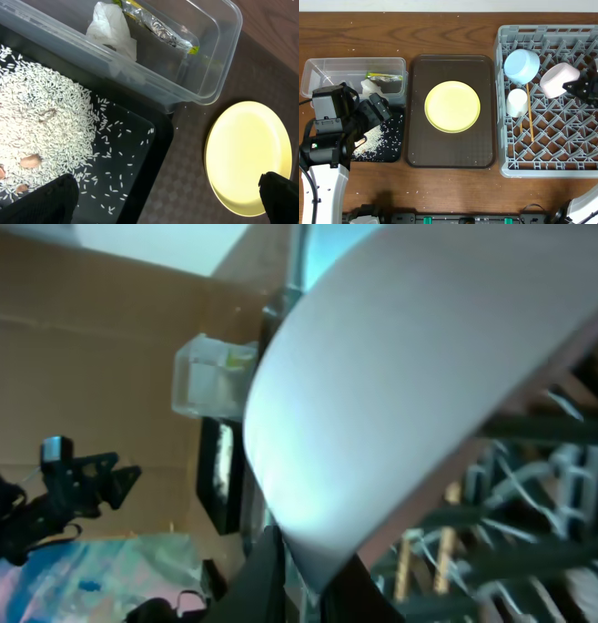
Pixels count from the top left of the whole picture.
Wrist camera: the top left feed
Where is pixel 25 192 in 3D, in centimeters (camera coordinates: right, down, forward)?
(-13.7, 8.9, 23.6)

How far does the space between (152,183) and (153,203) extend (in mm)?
30

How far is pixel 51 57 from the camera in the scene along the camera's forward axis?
252 millimetres

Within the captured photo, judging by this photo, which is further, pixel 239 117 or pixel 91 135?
pixel 239 117

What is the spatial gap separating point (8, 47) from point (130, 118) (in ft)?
0.534

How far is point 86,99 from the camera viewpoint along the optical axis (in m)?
0.266

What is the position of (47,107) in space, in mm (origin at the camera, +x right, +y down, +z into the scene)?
(-121, -5, 252)

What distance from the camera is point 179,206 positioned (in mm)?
291

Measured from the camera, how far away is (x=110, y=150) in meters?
0.269

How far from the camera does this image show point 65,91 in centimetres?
25.9

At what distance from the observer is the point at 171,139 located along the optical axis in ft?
0.947

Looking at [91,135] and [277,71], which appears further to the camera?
[277,71]

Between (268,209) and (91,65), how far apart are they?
214mm

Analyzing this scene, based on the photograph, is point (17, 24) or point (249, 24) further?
point (249, 24)

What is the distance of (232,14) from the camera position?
23.0 centimetres

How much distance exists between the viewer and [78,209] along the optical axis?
0.251 m

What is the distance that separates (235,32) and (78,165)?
0.245 metres
